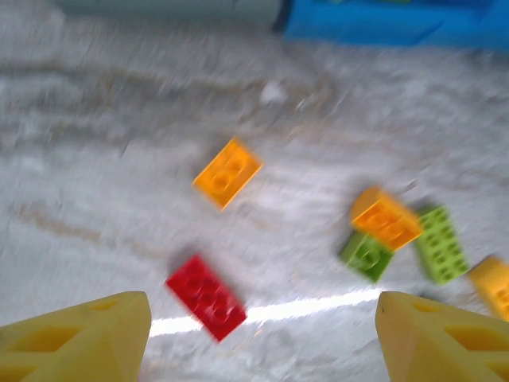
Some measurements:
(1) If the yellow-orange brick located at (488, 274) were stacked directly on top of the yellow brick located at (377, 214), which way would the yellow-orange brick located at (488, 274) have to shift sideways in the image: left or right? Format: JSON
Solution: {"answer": "left"}
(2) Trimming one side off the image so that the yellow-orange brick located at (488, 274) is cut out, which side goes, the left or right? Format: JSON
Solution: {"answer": "right"}
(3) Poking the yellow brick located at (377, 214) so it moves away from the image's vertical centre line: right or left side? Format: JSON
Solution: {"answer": "left"}
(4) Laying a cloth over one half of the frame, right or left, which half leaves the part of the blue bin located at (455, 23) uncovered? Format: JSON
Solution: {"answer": "left"}
